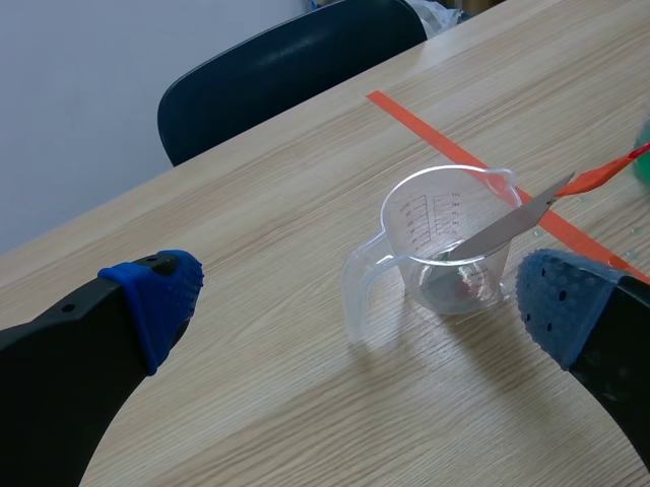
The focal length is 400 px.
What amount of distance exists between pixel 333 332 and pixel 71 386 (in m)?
0.269

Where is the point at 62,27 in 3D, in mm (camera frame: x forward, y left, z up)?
(706, 475, 401)

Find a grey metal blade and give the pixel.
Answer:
(499, 224)

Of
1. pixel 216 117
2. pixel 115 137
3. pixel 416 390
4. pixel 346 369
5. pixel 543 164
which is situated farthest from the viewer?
pixel 115 137

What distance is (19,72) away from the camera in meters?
0.633

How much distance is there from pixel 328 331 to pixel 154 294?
0.825 feet

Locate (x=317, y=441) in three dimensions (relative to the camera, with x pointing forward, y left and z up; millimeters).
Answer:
(280, 8, -134)

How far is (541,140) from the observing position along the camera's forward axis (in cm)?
41.2

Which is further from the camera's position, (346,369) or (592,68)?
(592,68)

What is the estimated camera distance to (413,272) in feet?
0.888

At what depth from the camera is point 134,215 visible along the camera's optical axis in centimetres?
50.9

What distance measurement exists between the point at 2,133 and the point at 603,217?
0.792 metres

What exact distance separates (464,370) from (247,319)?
189 mm

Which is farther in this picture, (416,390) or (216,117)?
(216,117)

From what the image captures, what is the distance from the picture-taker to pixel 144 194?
1.755 feet

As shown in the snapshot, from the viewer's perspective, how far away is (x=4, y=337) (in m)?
0.062

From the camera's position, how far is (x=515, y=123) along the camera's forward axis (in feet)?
1.443

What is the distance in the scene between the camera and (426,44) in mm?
603
